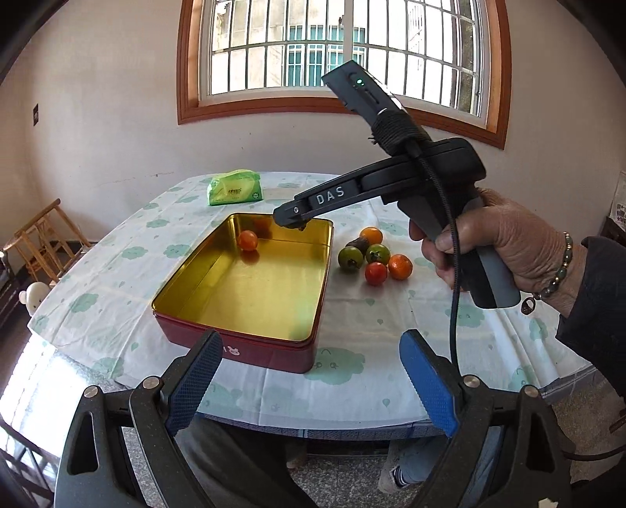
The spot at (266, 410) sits 18.5 cm from the camera.
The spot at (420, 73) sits 81.6 cm from the camera.
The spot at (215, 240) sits 34.8 cm from the camera.
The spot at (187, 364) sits 8.1 cm from the camera.
